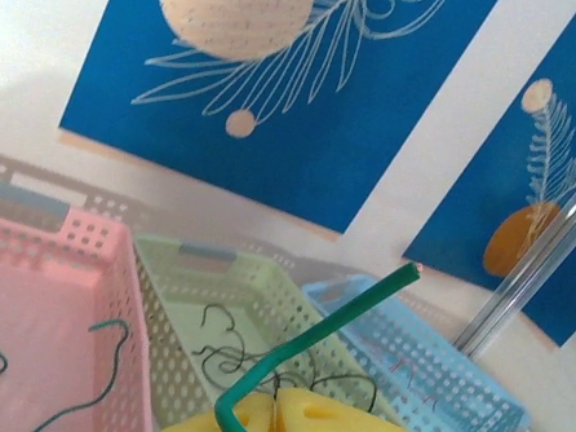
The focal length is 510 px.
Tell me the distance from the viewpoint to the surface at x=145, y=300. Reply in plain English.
The surface at x=145, y=300 has a depth from the camera of 482 millimeters.
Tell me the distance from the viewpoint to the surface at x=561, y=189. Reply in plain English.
The surface at x=561, y=189 has a depth from the camera of 867 millimeters.
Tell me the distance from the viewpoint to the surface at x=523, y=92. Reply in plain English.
The surface at x=523, y=92 has a depth from the camera of 737 millimeters.
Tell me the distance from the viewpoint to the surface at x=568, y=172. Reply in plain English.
The surface at x=568, y=172 has a depth from the camera of 854 millimeters.
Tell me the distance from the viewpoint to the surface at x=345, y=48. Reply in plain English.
The surface at x=345, y=48 has a depth from the camera of 614 millimeters.
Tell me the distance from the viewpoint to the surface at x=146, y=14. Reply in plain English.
The surface at x=146, y=14 has a depth from the camera of 522 millimeters.
